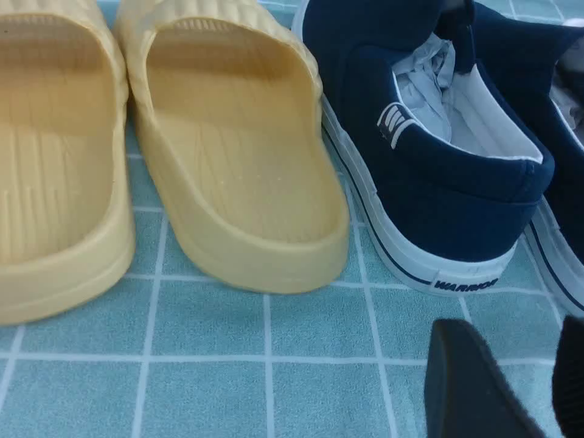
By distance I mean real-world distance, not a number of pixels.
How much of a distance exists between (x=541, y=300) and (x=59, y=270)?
9.16 inches

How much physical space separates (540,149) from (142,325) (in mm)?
184

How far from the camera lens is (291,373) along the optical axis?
23.5cm

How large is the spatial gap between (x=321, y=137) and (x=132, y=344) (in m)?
0.146

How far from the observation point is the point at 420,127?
228 mm

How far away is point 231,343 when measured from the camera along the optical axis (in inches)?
9.48

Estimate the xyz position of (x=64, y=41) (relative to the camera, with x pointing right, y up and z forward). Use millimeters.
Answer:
(-119, 93, 294)

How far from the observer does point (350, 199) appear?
11.94 inches

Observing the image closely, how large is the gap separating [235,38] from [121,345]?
186 mm

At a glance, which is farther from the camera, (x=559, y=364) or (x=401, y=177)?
(x=401, y=177)

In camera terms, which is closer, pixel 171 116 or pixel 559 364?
pixel 559 364

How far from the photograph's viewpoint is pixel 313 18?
0.322 meters

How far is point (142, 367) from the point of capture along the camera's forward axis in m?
0.227

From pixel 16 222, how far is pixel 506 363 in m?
0.233

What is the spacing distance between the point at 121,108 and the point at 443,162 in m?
0.154

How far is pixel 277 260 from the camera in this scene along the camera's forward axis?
24.5 centimetres

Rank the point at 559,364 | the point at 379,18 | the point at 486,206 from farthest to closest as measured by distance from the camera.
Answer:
the point at 379,18 → the point at 486,206 → the point at 559,364

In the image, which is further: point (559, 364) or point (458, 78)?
point (458, 78)

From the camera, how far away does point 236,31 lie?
31.9cm

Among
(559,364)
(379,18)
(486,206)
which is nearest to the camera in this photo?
(559,364)

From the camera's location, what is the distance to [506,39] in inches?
10.97

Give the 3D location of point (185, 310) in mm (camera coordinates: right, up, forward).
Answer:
(-48, -42, 250)

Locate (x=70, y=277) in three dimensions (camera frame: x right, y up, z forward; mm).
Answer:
(-84, -22, 212)
